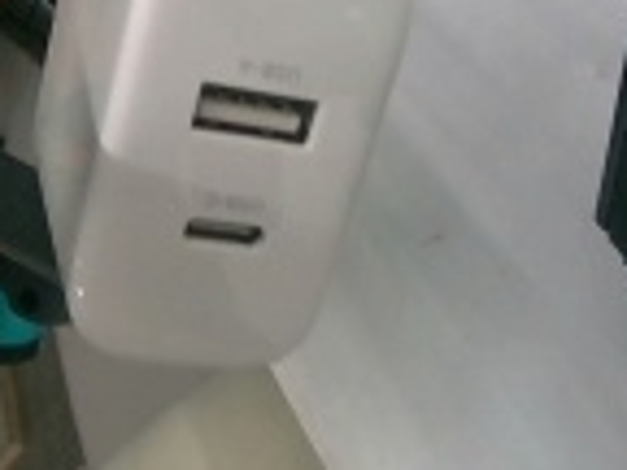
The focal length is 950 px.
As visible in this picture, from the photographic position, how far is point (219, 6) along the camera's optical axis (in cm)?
8.6

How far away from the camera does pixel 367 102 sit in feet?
0.31

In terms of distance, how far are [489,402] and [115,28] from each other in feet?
0.35

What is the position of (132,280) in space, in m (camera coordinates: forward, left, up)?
(0.096, 0.019, -0.005)

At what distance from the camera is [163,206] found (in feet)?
0.31

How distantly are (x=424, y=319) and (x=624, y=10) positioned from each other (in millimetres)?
69

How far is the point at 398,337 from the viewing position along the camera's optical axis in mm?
191

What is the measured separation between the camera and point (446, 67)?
0.688 ft

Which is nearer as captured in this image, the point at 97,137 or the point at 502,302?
the point at 97,137

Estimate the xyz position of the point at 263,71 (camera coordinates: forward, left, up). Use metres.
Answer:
(0.090, 0.005, 0.016)

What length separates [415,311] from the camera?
191mm

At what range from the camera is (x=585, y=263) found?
0.17 metres

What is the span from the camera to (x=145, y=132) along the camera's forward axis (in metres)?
0.09

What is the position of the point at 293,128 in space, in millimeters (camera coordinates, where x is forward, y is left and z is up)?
(93, 2, 11)

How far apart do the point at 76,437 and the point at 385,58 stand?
4.129 feet

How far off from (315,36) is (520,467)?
0.10m

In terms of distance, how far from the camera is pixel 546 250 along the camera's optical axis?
0.580 feet

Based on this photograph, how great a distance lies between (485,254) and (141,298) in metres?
0.10
